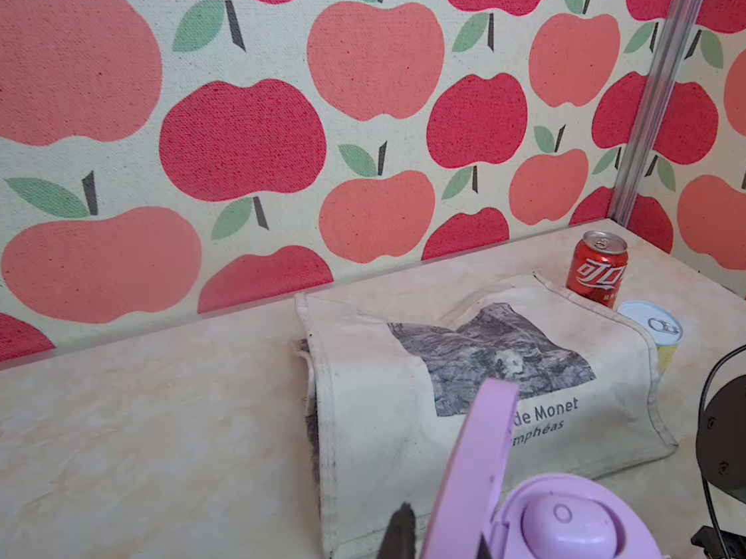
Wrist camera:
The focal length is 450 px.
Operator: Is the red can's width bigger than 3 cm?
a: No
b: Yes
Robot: b
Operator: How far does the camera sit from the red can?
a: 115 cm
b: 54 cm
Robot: b
